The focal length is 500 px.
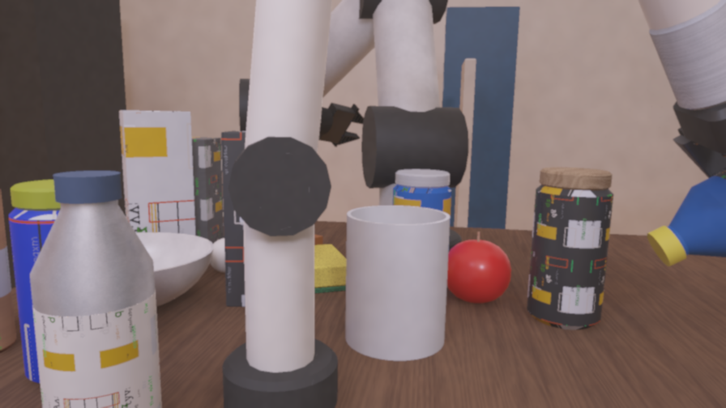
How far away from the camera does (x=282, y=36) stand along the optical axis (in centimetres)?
28.1

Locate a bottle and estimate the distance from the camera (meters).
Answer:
(95, 302), 0.242 meters

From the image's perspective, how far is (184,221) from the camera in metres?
0.626

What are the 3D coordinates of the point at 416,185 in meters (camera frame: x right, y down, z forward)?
(0.058, -0.020, 0.553)

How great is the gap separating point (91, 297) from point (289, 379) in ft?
0.403

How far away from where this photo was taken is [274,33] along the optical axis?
0.282 metres

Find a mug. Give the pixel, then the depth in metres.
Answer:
[396, 281], 0.393 metres

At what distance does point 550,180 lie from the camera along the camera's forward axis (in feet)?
1.509

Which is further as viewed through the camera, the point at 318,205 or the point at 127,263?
the point at 318,205

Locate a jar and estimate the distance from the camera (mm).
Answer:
(570, 247), 452 mm

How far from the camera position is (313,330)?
12.92 inches

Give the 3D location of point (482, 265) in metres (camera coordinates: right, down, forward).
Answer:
(0.119, 0.061, 0.504)

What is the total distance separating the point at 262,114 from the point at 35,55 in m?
2.346

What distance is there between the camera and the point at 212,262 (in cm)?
60.5

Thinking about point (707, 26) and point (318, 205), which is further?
point (707, 26)

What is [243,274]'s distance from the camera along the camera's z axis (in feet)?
1.660

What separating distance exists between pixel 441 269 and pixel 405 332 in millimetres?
57

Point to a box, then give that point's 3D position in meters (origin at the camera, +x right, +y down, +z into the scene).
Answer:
(158, 171), at (-0.244, -0.039, 0.603)

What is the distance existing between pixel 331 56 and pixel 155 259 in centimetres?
39.5

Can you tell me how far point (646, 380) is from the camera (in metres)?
0.381

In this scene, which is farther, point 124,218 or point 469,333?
point 469,333
